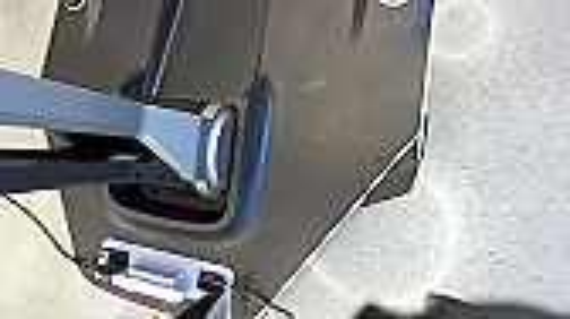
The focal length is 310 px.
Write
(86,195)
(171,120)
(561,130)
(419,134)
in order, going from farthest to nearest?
(561,130), (86,195), (419,134), (171,120)

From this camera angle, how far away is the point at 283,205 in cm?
39.4

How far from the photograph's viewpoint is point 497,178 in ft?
2.023

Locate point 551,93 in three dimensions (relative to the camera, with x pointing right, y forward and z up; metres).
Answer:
(0.515, 0.590, 0.128)

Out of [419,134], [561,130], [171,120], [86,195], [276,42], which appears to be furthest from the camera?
[561,130]

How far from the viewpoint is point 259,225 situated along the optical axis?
39.9 cm

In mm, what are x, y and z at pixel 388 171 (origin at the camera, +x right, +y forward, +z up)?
(128, 376, -15)

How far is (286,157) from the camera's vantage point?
402 mm

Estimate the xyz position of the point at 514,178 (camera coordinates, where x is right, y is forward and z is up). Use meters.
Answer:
(0.458, 0.609, -0.038)

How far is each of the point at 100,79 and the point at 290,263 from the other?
428 mm

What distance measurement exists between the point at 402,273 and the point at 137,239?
1.711ft

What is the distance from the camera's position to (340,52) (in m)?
0.410

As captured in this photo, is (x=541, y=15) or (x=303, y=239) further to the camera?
(x=541, y=15)

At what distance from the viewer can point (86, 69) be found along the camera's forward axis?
0.521 m

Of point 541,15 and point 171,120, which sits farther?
point 541,15

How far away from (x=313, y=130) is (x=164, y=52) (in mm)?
300

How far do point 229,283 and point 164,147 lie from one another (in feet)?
0.677

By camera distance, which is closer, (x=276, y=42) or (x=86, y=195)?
(x=276, y=42)

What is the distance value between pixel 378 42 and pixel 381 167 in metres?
0.166

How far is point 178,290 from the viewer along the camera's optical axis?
0.408 meters

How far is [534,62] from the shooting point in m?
0.595

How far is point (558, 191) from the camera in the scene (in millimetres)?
589

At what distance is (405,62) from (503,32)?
37.8 centimetres
